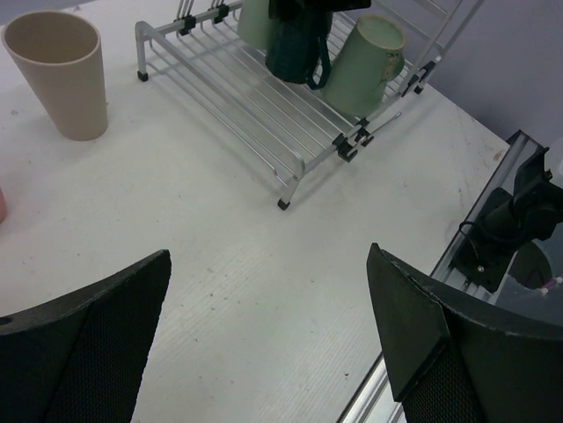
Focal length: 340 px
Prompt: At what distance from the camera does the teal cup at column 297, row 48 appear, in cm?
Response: 47.1 cm.

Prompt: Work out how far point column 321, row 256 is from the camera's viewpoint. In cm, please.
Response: 44.8 cm.

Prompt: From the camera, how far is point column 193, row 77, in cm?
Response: 54.5 cm.

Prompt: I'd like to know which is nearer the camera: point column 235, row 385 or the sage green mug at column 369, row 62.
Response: Point column 235, row 385.

